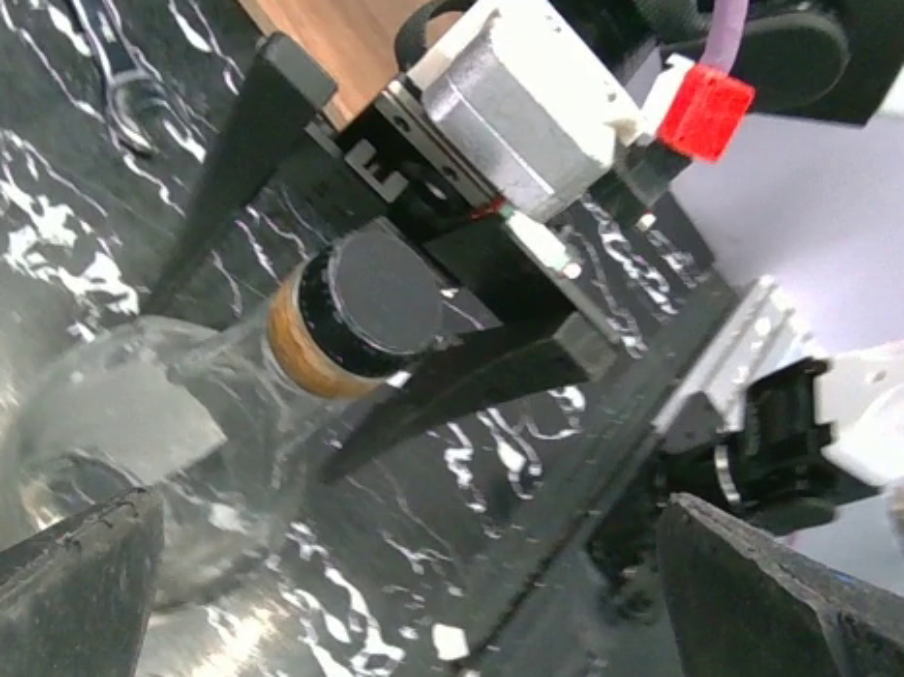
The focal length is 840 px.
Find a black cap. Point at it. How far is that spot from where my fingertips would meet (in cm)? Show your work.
Where the fingertips would meet: pixel (407, 508), depth ~ 14.9 cm
Black cap: pixel (370, 289), depth ~ 15.9 cm
Forward = object depth - fingertip depth = 15.9 - 14.9 = 1.0 cm
Right of the fingertips ~ -0.7 cm
Down from the fingertips ~ -4.0 cm
Distance = sqrt(forward**2 + right**2 + down**2) = sqrt(1.0**2 + (-0.7)**2 + (-4.0)**2) = 4.2 cm
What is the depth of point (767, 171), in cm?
71.5
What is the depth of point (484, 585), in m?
0.48
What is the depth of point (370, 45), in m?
0.55
